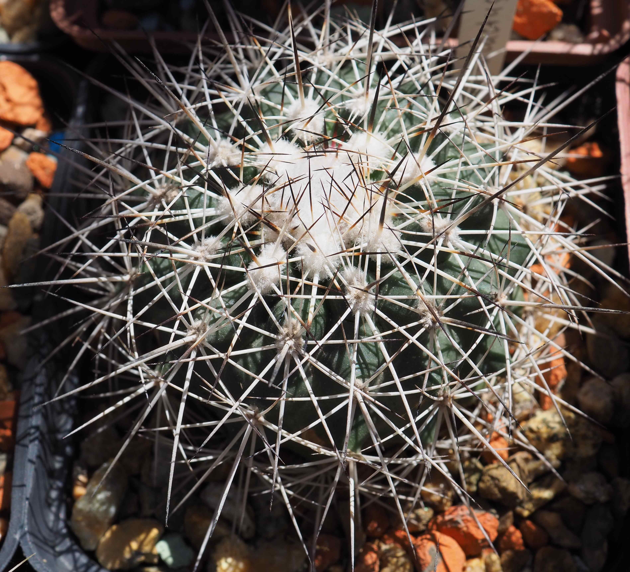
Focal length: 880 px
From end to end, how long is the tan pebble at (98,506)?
0.7 in
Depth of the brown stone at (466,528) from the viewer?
6.4 in
